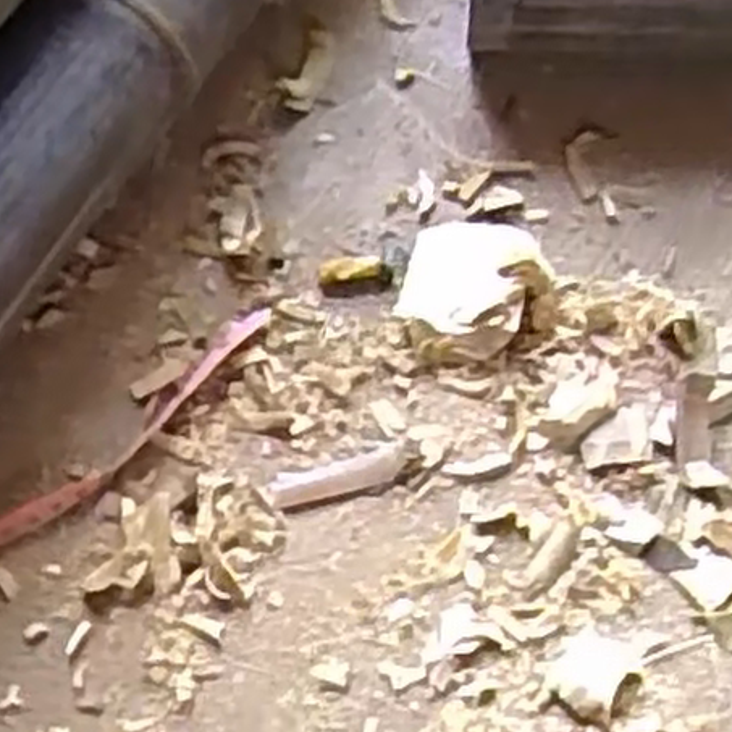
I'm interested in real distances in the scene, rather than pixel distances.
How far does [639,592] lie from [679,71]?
211mm

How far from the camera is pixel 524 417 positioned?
46.6 centimetres

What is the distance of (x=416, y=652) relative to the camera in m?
0.435

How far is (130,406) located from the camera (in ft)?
1.569

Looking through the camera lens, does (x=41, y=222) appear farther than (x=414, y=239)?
No

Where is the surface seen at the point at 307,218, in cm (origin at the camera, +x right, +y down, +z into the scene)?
(-2.3, -5.8, 50.4)

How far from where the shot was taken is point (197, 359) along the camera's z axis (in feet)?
1.576

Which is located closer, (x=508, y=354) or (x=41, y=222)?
(x=41, y=222)

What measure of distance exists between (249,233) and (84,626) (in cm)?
16.0

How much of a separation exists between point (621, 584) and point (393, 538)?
0.271ft

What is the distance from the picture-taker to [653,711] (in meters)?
0.422

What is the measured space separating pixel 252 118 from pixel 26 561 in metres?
0.199

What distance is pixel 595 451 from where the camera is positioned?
459mm

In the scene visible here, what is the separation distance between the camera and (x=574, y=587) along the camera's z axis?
0.441 meters

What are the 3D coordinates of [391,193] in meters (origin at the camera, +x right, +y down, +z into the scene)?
(0.011, -0.069, 0.510)

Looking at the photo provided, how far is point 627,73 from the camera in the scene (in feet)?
1.677

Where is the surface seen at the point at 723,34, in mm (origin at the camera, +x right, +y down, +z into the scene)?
(138, -128, 487)

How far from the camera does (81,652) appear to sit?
1.452ft

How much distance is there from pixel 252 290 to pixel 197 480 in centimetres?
7.9

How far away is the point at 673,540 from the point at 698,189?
14.6cm
